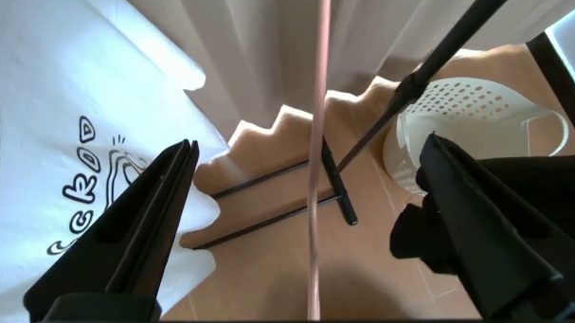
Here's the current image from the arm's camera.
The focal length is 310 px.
From where this photo was taken, how far away is the spot at pixel x=548, y=135, in inches?
Approx. 37.3 inches

Which has the larger distance to the camera, the spot at pixel x=297, y=193 or the spot at pixel x=562, y=121?
The spot at pixel x=297, y=193

in the picture how much farther away the spot at pixel x=458, y=310 is than the spot at pixel x=337, y=46
[inches]
Approx. 7.5 inches

Checking: how far is the spot at pixel x=254, y=188 from the spot at pixel x=297, y=193, in inches?
Approx. 6.6 inches

Tell me the distance from the viewpoint to the spot at pixel x=254, y=188. [inches]
Approx. 47.2 inches

